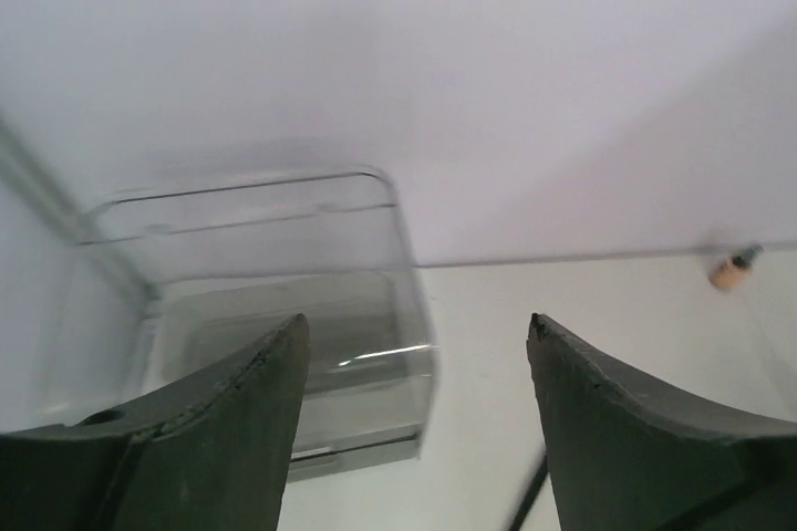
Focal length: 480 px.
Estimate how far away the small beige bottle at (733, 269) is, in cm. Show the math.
True span ~ 8.9 cm
Opposite edges: (716, 287), (759, 244)
Span in pixels = sqrt((759 - 716)**2 + (287 - 244)**2) = 61 px
Distance from the camera = focal length * true span / span in pixels = 480 * 8.9 / 61 = 70.0 cm
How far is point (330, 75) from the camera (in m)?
0.450
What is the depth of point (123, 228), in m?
0.602
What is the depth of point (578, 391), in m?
0.101
